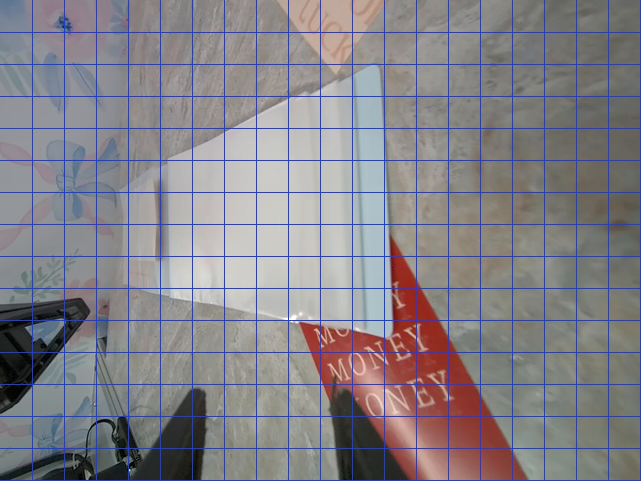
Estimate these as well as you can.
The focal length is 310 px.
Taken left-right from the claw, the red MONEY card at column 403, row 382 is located 69 mm right.
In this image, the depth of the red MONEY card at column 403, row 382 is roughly 171 mm.
